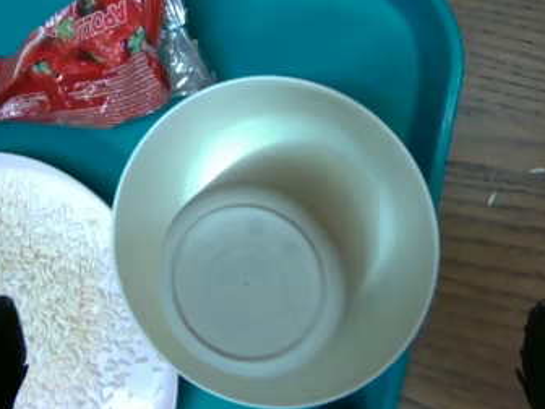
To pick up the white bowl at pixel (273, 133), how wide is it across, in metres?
0.116 m.
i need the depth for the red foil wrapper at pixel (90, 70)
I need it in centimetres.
22.3 cm.
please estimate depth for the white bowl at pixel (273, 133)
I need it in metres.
0.187 m.
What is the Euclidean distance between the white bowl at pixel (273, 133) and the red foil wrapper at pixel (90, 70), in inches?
3.5 in.
